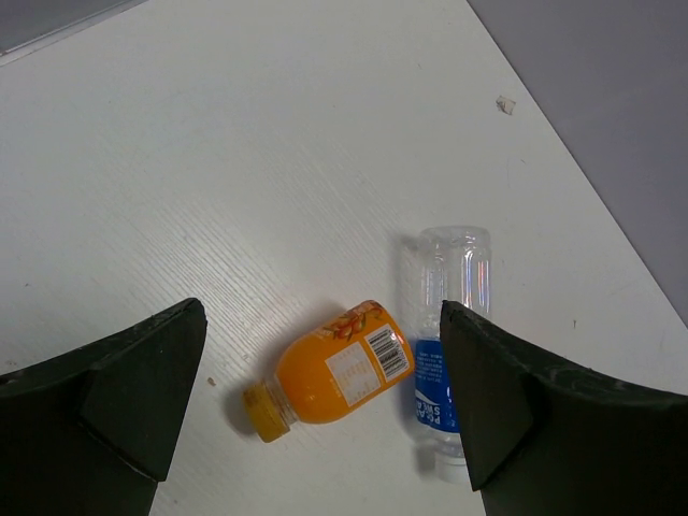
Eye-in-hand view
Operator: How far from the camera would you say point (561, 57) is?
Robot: 47.0 cm.
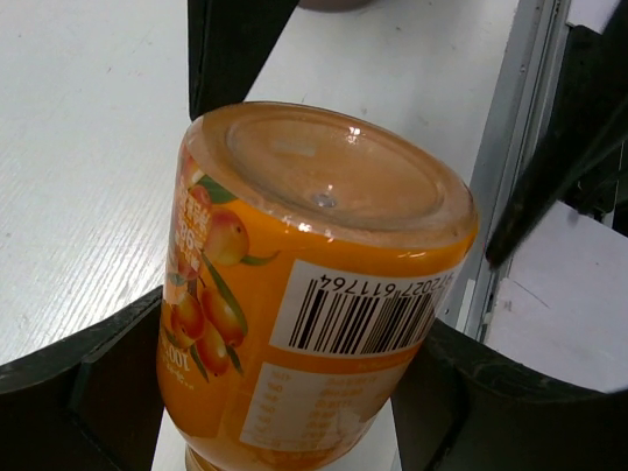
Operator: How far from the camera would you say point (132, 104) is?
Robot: 33.6 cm.
